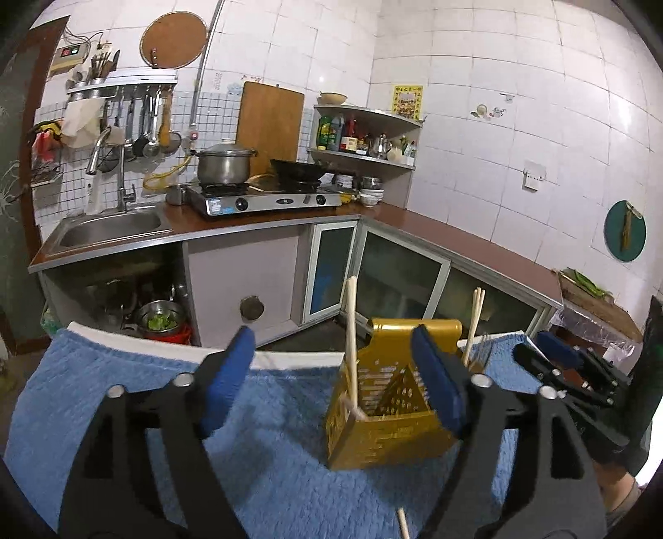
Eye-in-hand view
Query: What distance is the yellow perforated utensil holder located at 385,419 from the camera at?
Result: 16.9 cm.
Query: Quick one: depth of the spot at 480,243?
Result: 124.6 cm.
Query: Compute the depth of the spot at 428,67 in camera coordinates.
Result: 132.8 cm.
